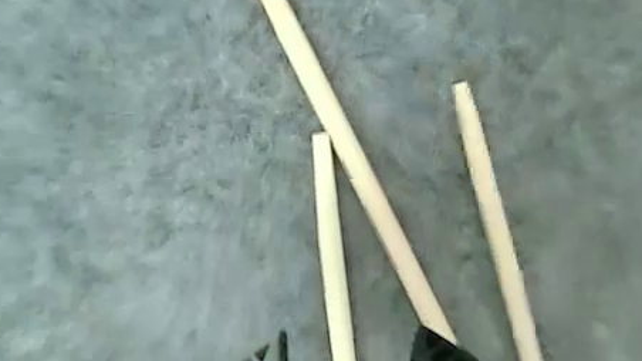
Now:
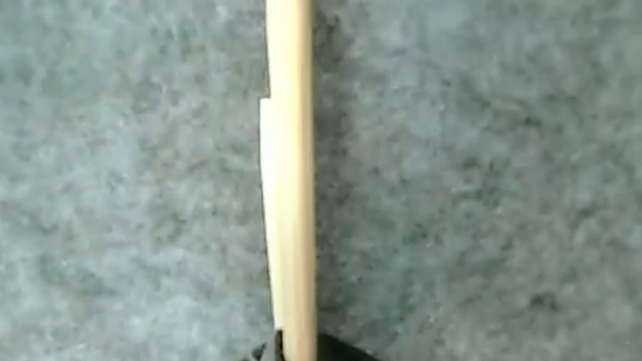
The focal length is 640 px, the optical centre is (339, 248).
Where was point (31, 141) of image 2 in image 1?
[70, 157]
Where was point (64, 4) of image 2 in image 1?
[115, 64]
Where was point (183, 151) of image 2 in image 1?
[182, 178]
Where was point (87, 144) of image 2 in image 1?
[110, 167]
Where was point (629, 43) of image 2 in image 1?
[500, 142]
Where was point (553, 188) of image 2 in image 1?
[446, 237]
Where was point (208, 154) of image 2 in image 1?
[200, 182]
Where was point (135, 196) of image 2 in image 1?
[140, 208]
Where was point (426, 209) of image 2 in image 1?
[355, 242]
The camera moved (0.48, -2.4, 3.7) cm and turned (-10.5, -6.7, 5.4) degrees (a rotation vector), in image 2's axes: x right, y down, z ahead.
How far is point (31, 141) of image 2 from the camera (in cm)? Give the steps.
Same point in image 1: (70, 157)
Lens distortion: small
With the camera's turn undone = (70, 157) rotated by (10.5, 6.7, -5.4) degrees = (133, 62)
Shift in x = 133 - 31 = 102 px
Pixels from centre = 133 - 339 = -206 px
Depth = (focal length * move right - pixels from centre * move ahead) / shift = (640 * 0.48 - (-206) * 3.7) / 102 = (307.2 - (-762.2)) / 102 = 1069.4 / 102 = 10.5 cm
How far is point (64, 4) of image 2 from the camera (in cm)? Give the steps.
Same point in image 1: (115, 64)
Lens distortion: small
With the camera's turn undone = (115, 64) rotated by (10.5, 6.7, -5.4) degrees = (162, -42)
Shift in x = 162 - 64 = 98 px
Pixels from centre = 162 - 339 = -177 px
Depth = (focal length * move right - pixels from centre * move ahead) / shift = (640 * 0.48 - (-177) * 3.7) / 98 = (307.2 - (-654.9)) / 98 = 962.1 / 98 = 9.8 cm
